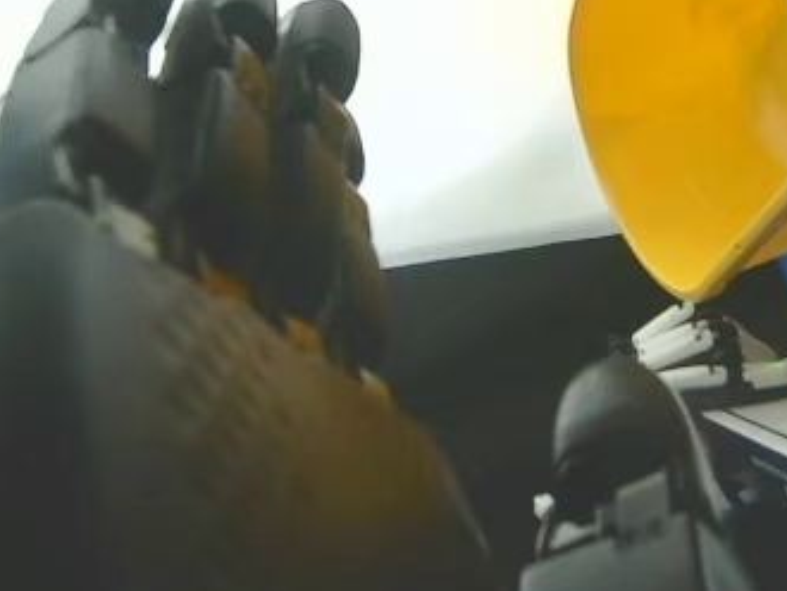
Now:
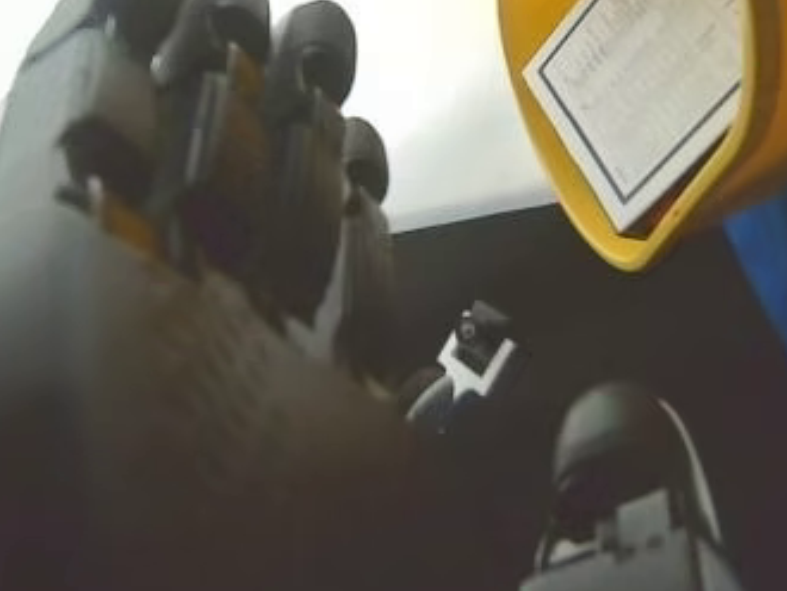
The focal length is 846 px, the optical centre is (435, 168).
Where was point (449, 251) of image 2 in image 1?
[512, 281]
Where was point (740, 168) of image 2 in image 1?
out of view
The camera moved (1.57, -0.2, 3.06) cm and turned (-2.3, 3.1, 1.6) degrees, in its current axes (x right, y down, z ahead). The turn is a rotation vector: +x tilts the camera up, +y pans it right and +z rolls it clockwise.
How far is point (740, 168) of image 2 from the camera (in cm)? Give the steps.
Match in image 1: out of view, so can't triangulate
Depth ≈ 28.6 cm
